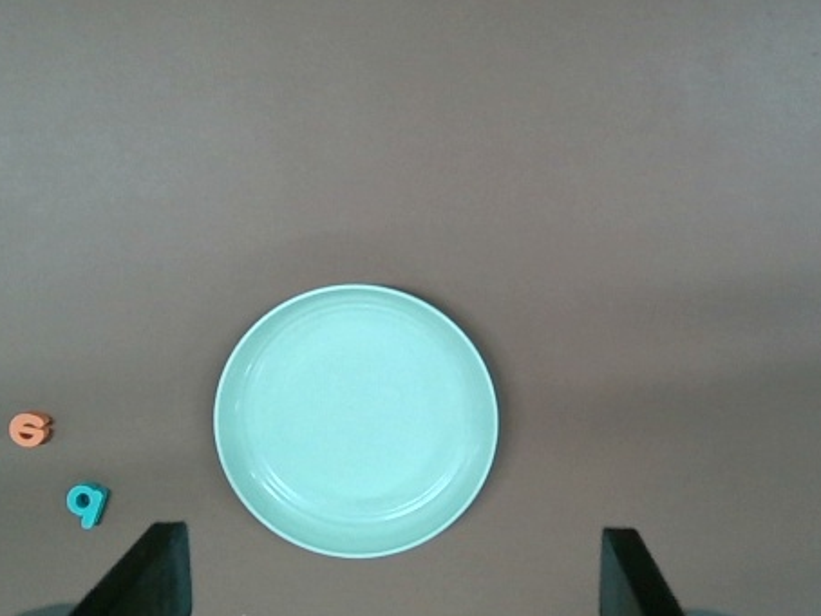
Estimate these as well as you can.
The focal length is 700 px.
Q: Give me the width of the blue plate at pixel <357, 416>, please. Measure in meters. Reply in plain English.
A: To fit around the blue plate at pixel <357, 416>, the fingers should spread 0.196 metres.
